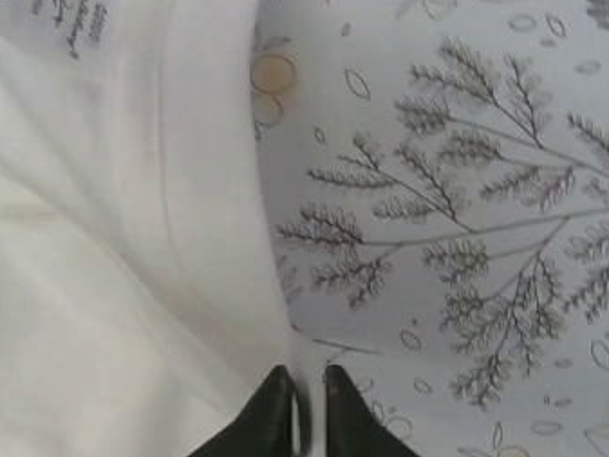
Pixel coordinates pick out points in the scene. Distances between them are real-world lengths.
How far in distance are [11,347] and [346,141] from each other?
12.3 cm

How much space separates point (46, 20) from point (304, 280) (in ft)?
0.33

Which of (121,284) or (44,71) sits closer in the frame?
(44,71)

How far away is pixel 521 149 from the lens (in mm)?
200

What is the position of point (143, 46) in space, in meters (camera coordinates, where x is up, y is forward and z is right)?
(0.048, 0.191, -0.042)

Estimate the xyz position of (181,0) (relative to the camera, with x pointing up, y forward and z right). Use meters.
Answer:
(0.059, 0.192, -0.032)

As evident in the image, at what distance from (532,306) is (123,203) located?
12.0 cm

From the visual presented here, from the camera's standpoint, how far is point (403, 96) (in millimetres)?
202

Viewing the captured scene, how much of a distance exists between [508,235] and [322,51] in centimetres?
7.4

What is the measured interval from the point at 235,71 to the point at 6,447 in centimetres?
14.1

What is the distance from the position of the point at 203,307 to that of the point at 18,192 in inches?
2.80

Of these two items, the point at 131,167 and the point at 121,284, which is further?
the point at 121,284

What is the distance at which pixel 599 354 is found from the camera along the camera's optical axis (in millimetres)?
206

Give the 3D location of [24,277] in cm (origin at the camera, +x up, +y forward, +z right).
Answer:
(-1.5, 22.1, -8.7)

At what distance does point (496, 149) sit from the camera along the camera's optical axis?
0.20m

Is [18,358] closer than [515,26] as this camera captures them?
No

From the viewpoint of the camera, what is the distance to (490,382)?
8.33 inches

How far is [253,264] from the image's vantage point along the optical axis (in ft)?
0.61

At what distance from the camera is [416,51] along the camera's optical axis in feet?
0.66

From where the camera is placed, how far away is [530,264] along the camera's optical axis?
0.20 meters

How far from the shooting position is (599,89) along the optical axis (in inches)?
7.68
